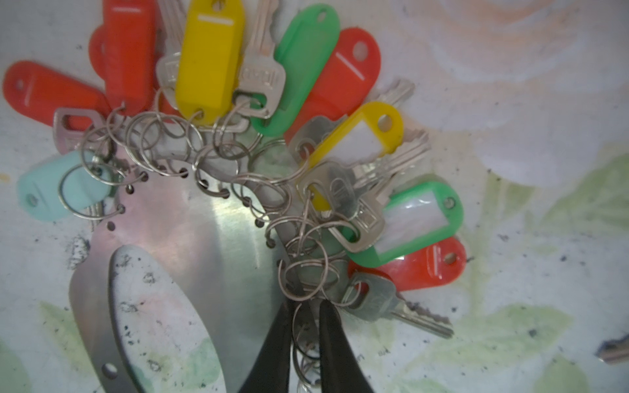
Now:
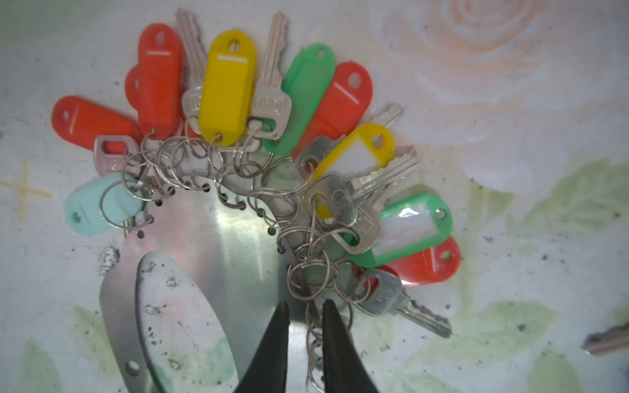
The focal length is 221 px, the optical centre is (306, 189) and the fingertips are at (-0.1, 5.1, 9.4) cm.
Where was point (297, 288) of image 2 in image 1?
[290, 287]
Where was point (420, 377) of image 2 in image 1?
[420, 382]
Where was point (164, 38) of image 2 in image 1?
out of view
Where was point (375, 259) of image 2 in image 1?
[378, 257]
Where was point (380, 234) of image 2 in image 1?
[384, 229]
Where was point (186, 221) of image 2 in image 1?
[162, 212]
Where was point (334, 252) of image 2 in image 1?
[330, 248]
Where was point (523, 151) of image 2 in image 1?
[549, 139]
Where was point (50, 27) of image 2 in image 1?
out of view
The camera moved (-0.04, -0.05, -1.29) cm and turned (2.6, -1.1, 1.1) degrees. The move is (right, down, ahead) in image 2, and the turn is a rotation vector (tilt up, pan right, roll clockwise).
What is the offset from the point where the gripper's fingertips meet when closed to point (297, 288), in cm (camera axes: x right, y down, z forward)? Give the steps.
Match in image 1: (290, 287)
Lens distortion: small
Without the rotation = (290, 287) rotated by (-2.6, 1.1, -1.1) degrees = (296, 299)
Disparity in y = 299 - 288 = 11 px
Pixels from centre = 299 - 189 = 110 px
Depth = (focal length * move down - pixels from centre * move ahead) / disparity = (221 * (-0.05) - 110 * (-1.29)) / 11 = (-11.05 - (-141.9)) / 11 = 130.85 / 11 = 11.9 cm
Right of the camera ~ -0.5 cm
Down from the camera ~ 5.0 cm
From the fingertips = (right, down, depth) - fingertips = (-0.5, 5.0, 11.9) - (-0.1, 5.1, 9.4) = (-0.4, -0.1, 2.5) cm
Between the fingers? no
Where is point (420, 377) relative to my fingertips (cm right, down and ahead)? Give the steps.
Match in image 1: (420, 382)
Lens distortion: small
Without the rotation = (420, 382) rotated by (-2.6, 1.1, -1.1) degrees = (434, 400)
Disparity in y = 400 - 377 = 23 px
Pixels from centre = 400 - 189 = 211 px
Depth = (focal length * move down - pixels from centre * move ahead) / disparity = (221 * (-0.05) - 211 * (-1.29)) / 23 = (-11.05 - (-272.19)) / 23 = 261.14 / 23 = 11.4 cm
Right of the camera ~ 5.9 cm
Down from the camera ~ 9.1 cm
From the fingertips = (right, down, depth) - fingertips = (5.9, 9.1, 11.4) - (-0.1, 5.1, 9.4) = (6.0, 4.0, 2.0) cm
Between the fingers? no
